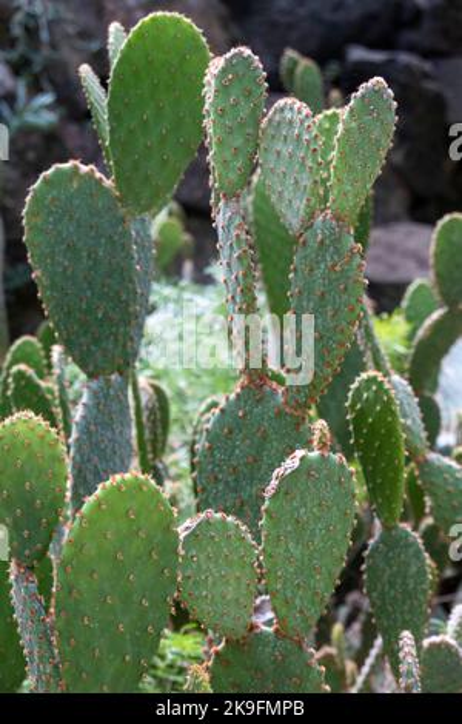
> What's the end-to-end length of the tall cactus pad at (116, 586)?
approx. 0.8 feet
> the tall cactus pad at (116, 586) broader than 0.29 feet
(yes/no)
yes
